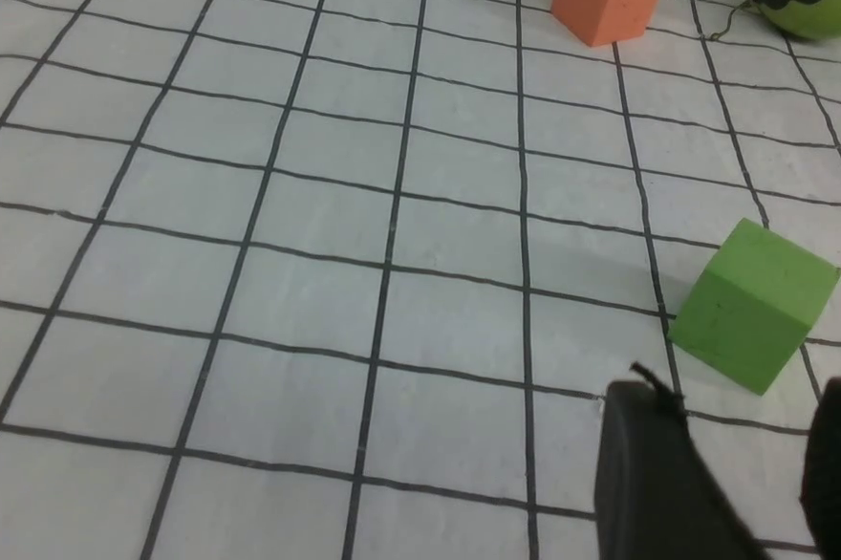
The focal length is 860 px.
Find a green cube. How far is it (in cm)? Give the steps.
Pixel: (754, 305)
Endpoints: (715, 368), (792, 243)
Apparent span = sqrt((792 - 715)^2 + (368 - 243)^2) = 147 px
True span: about 4.7 cm
Depth = focal length * true span / apparent span = 860 * 4.7 / 147 = 27.5 cm
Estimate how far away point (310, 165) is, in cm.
31.7
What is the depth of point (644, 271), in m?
0.306
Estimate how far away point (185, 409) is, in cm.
23.5
